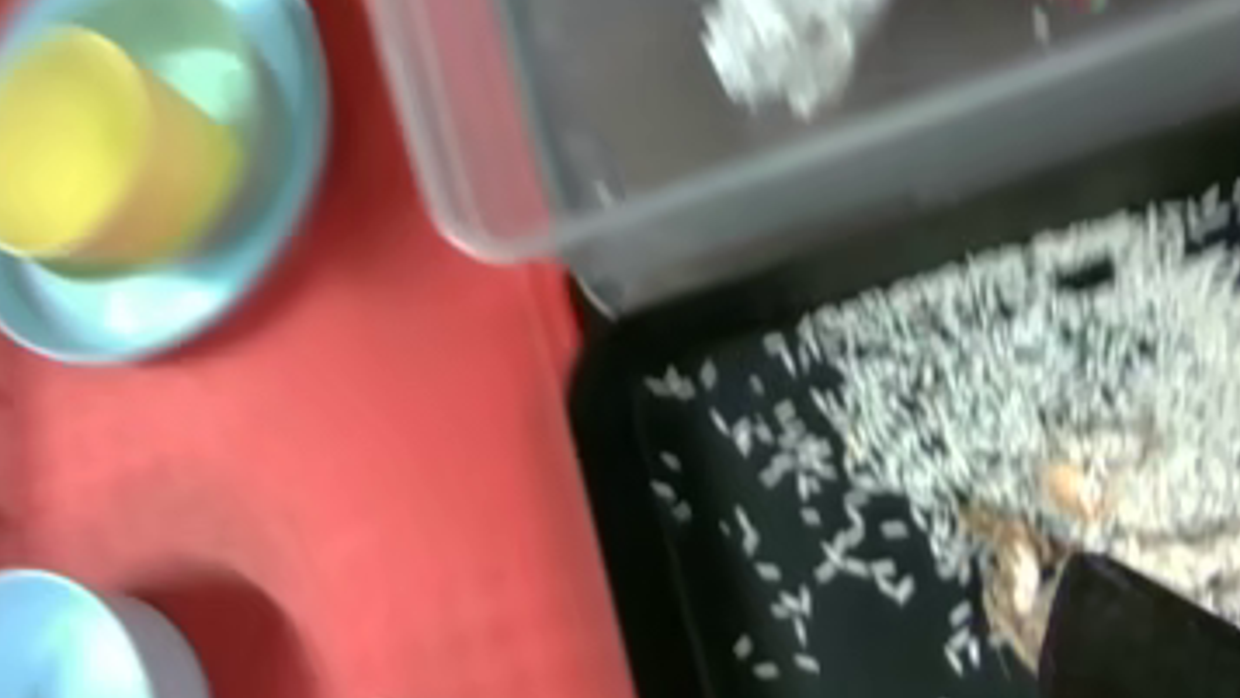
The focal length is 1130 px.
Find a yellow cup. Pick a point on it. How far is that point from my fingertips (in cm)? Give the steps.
Where the fingertips would meet: pixel (501, 604), depth ≈ 9.5 cm
Yellow cup: pixel (102, 171), depth ≈ 35.7 cm
Forward = object depth - fingertip depth = 35.7 - 9.5 = 26.2 cm
Right of the fingertips ≈ -12.7 cm
Down from the fingertips ≈ -4.1 cm
Distance = √(forward² + right² + down²) = √(26.2² + (-12.7)² + (-4.1)²) = 29.4 cm
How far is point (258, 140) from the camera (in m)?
0.40
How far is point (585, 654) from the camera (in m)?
0.35
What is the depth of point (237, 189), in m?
0.40
